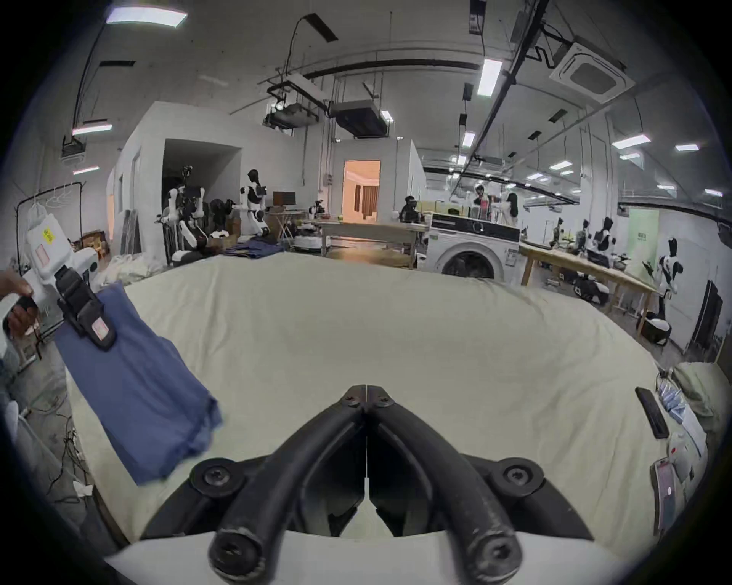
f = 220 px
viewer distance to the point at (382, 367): 33.8 cm
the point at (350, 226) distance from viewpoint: 152.5 cm
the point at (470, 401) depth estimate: 26.5 cm
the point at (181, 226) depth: 211.0 cm
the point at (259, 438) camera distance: 19.1 cm
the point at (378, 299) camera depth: 60.3 cm
